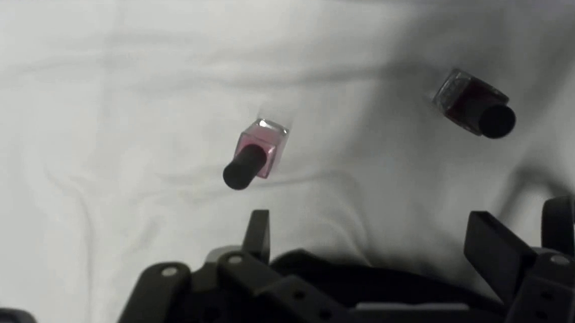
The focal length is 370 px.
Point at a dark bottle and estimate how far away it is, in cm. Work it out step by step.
Pixel: (471, 103)
Opposite edges: (463, 128), (490, 85)
Span in the image = √((490 - 463)² + (128 - 85)²) = 51 px
Actual span ≈ 2.9 cm
Depth = focal length × actual span / span in the image = 370 × 2.9 / 51 = 21.0 cm
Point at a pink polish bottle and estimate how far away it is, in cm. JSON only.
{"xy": [261, 146], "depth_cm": 25.3}
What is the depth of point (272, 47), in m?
0.263
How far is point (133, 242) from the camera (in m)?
0.345
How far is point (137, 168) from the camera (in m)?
0.320
